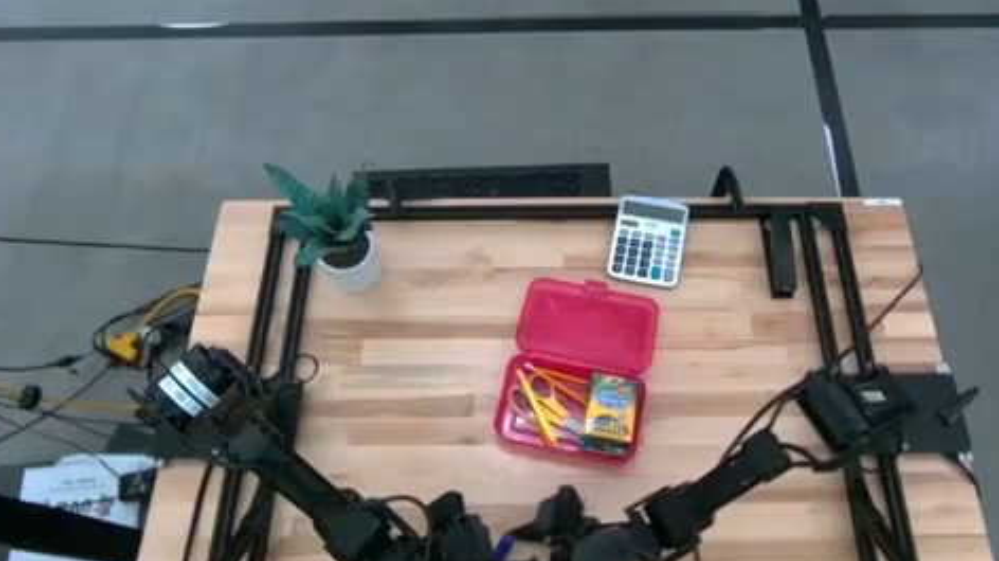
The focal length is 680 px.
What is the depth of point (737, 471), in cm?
73.2
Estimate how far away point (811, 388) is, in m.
0.712
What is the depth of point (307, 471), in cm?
70.5
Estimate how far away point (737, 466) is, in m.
0.731
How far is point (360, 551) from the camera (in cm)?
77.2
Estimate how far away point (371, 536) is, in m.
0.777
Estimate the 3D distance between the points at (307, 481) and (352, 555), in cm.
11.9
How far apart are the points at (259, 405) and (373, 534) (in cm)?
21.3
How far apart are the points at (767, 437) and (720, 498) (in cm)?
10.0
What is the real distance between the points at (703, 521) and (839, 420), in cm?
21.8
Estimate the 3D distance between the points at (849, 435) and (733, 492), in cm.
14.0
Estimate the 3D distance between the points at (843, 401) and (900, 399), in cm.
25.5
